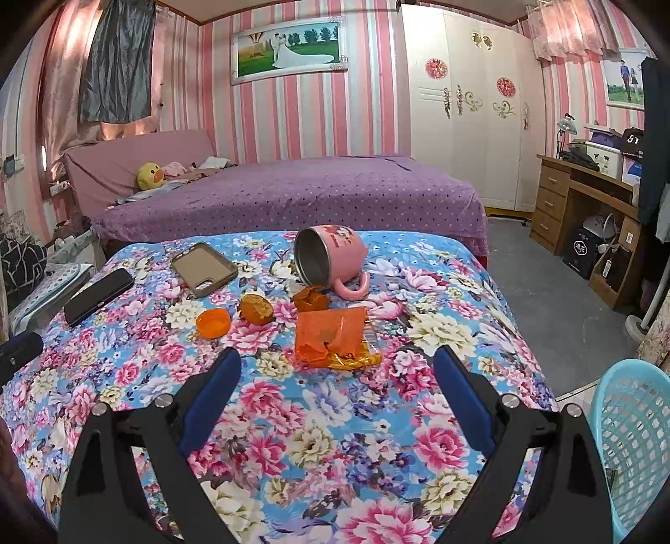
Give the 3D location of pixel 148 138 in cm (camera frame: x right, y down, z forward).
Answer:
(-163.7, -119.9, 157.9)

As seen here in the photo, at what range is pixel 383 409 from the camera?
0.574 feet

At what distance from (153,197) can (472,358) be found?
1.737 meters

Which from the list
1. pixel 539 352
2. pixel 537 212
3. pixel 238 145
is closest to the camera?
pixel 539 352

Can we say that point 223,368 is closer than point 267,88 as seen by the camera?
Yes

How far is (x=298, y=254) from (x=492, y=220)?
242.6 centimetres

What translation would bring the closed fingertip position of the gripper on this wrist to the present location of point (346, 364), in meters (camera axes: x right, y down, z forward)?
(0.008, 0.039, 0.080)

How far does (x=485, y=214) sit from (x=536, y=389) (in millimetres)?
945

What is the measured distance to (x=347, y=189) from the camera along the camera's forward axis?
3.135 ft

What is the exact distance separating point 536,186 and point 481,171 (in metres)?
0.743

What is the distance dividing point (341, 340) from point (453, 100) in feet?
8.151

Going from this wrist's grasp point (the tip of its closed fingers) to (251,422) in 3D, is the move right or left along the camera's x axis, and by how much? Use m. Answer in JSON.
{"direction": "left", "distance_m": 0.065}

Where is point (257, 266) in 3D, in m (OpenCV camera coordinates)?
(-0.115, -0.013, 0.373)

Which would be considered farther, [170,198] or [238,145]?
[238,145]

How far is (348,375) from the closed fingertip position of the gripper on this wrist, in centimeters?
9.2

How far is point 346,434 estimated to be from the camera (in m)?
0.158

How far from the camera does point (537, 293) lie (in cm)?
108.9

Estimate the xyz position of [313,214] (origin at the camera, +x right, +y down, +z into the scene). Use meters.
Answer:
(-0.084, -0.234, 0.972)

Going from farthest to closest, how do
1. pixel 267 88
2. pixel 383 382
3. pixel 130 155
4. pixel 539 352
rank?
pixel 267 88 → pixel 130 155 → pixel 539 352 → pixel 383 382

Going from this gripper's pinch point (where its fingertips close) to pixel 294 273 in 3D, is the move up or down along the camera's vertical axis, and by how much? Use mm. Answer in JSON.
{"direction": "up", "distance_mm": 38}

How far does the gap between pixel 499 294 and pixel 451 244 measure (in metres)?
0.127

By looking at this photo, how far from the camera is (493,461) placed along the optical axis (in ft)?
0.140

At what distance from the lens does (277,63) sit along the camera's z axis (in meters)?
2.115

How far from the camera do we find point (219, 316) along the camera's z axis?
0.872ft

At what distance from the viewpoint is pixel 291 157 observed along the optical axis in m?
2.714

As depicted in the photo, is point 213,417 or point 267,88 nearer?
point 213,417

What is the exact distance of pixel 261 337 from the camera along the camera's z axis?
0.827ft
